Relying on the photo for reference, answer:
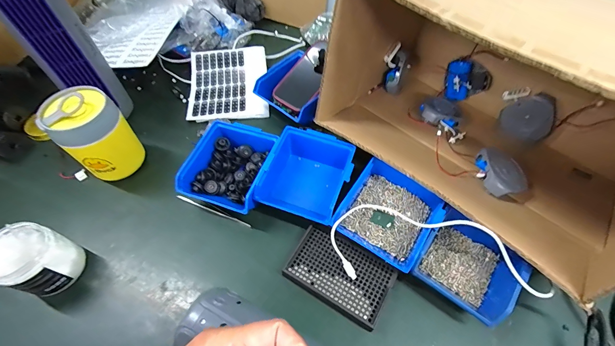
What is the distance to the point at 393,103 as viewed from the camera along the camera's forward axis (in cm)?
57.5

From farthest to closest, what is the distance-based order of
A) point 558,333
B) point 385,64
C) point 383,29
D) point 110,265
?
point 385,64, point 383,29, point 110,265, point 558,333

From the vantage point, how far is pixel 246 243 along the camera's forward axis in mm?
444

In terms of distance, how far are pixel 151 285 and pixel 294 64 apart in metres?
0.442

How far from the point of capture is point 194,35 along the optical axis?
65.6 centimetres

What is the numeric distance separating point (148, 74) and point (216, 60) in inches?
6.22

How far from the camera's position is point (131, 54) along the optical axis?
1.917 ft

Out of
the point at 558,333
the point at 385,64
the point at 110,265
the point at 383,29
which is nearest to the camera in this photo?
the point at 558,333

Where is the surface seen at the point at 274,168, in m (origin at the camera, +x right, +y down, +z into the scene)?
(-0.056, -0.007, 0.514)

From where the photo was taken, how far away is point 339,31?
1.294 ft

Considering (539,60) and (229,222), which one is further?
(229,222)

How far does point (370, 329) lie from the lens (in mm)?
369

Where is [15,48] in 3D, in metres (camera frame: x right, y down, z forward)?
(-0.793, -0.338, 0.816)

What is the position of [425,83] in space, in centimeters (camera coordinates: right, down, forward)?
(22.9, -17.5, 58.6)

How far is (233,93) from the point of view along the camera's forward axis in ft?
2.050

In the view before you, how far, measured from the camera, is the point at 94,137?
0.425 meters

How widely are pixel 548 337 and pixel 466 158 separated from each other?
0.843ft

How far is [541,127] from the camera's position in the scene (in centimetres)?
50.0

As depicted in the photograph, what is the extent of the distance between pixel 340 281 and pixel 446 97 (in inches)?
16.30

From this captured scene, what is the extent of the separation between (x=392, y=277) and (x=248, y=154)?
294 mm

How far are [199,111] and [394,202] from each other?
409mm

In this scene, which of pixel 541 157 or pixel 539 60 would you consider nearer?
pixel 539 60
